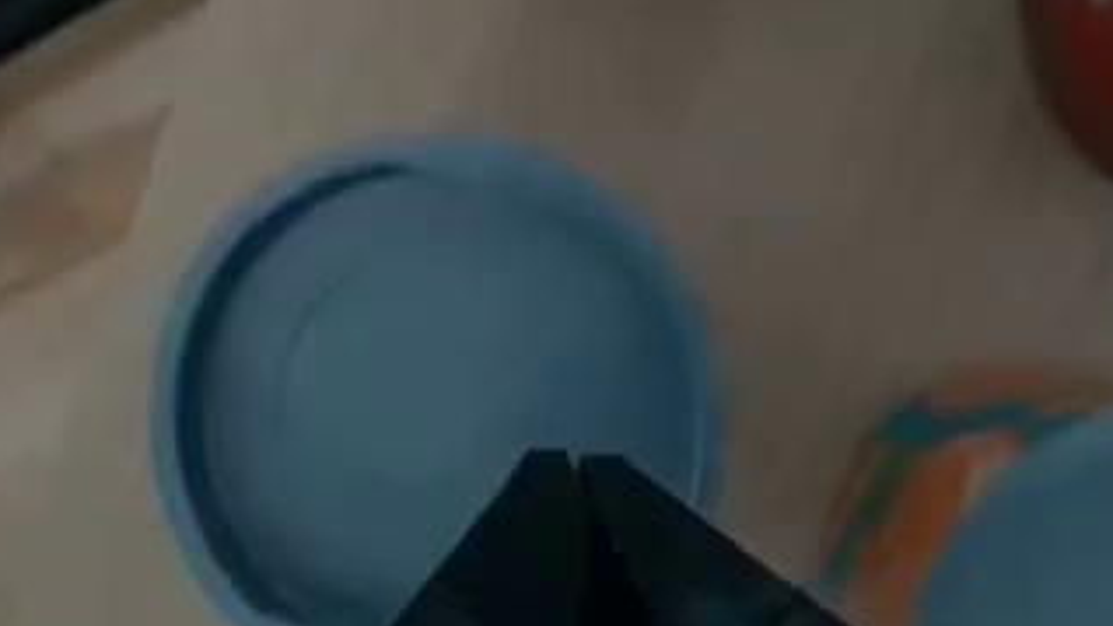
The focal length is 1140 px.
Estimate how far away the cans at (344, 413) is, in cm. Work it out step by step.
Real size ≈ 6.0 cm
Edge pixels: (158, 500), (666, 263)
Apparent size = √((666 - 158)² + (500 - 263)²) = 561 px
Distance = focal length × real size / apparent size = 1140 × 6.0 / 561 = 12.2 cm
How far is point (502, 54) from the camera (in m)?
0.174
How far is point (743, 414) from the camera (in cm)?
17.3
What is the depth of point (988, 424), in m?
0.138
